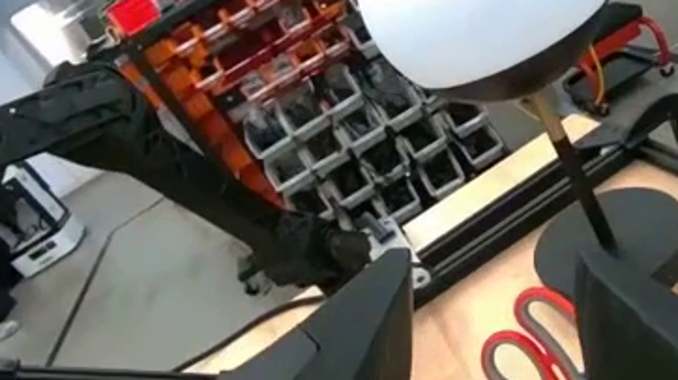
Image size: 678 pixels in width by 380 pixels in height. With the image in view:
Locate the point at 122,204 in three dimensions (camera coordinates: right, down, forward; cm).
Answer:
(-184.4, 12.3, 558.9)

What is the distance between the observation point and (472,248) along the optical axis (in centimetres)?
68.8

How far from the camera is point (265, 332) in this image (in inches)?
32.71

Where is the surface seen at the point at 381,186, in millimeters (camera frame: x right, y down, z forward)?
(169, -15, 2331)

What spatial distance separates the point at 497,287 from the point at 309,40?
1.72 meters

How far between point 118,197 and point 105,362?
9.454 ft

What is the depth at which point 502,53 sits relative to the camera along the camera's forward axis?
1.322 ft

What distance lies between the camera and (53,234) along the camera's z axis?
5.21 meters

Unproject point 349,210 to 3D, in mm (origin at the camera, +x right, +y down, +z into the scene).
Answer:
(49, 78, 2366)

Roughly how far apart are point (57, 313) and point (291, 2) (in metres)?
2.98

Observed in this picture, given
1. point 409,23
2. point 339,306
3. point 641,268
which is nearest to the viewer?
point 339,306

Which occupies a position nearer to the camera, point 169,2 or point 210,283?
point 169,2

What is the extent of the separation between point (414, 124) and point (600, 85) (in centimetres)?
80.5

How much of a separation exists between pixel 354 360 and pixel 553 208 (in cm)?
65.1

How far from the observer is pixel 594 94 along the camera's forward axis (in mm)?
2393

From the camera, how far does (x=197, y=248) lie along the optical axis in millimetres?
3771

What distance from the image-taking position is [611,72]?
2582mm

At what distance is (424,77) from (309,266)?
25.3cm

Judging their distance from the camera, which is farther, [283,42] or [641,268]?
[283,42]

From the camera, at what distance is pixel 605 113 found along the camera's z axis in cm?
239.8

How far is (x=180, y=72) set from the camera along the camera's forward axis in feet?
7.60

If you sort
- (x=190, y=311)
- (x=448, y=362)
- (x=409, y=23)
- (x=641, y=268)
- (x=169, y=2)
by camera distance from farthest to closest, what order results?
(x=190, y=311), (x=169, y=2), (x=448, y=362), (x=641, y=268), (x=409, y=23)
